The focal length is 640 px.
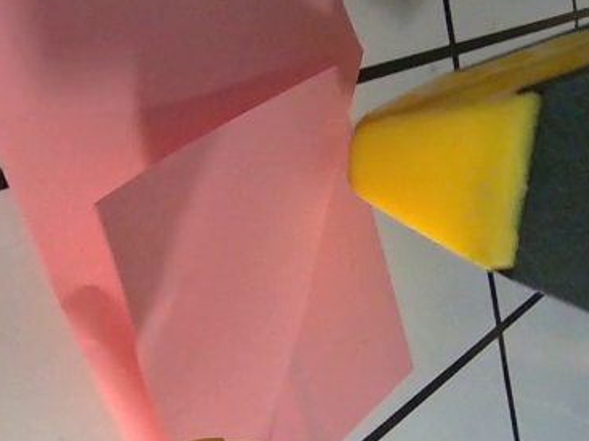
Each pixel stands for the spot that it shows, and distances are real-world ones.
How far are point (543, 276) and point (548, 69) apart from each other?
1.54 inches

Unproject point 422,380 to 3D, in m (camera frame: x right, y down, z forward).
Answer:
(0.040, 0.051, 0.204)

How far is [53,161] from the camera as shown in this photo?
0.12 meters

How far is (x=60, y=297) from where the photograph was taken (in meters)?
0.12

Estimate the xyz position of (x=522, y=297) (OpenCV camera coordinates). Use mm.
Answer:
(85, 29, 252)

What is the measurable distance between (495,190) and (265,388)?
6.8cm

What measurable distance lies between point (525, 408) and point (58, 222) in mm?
205

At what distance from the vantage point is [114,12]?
125 mm

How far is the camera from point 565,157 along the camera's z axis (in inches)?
4.65

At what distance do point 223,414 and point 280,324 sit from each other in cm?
2.6

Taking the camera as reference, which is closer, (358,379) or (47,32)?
(47,32)

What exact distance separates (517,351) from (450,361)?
1.86 inches

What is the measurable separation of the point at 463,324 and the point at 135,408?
0.428 feet

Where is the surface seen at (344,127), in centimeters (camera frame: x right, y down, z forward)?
(1.2, -2.3, 16.0)

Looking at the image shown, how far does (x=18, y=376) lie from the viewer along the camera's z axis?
0.11m

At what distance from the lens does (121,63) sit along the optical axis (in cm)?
12.6

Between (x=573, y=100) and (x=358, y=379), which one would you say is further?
(x=358, y=379)

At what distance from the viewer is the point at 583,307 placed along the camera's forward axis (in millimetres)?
126

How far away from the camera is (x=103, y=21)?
0.404ft

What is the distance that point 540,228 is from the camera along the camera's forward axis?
12.2cm

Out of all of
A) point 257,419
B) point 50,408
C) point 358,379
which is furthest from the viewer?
point 358,379

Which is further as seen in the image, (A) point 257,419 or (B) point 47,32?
(A) point 257,419

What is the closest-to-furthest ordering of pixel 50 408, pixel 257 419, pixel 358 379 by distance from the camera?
pixel 50 408
pixel 257 419
pixel 358 379
